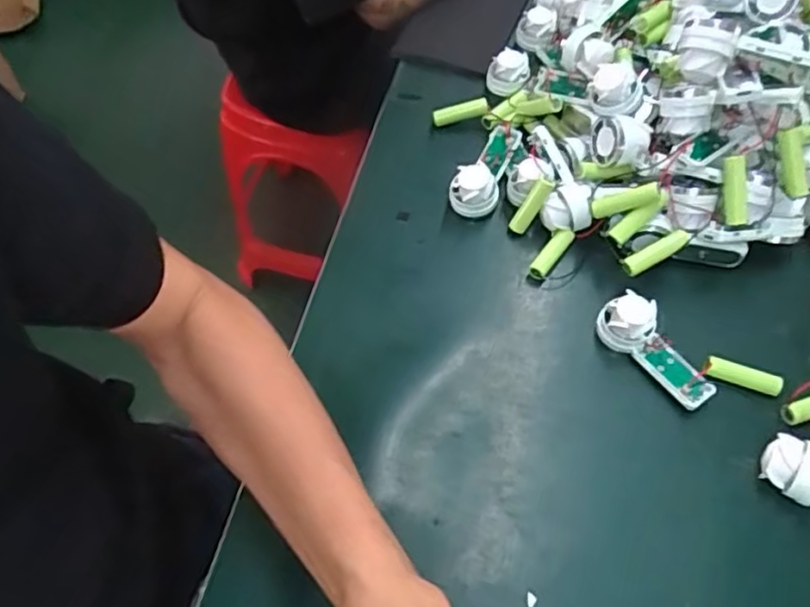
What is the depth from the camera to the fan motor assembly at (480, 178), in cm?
55.9
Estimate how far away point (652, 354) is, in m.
0.442
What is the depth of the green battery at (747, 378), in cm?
45.3
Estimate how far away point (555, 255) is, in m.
0.508
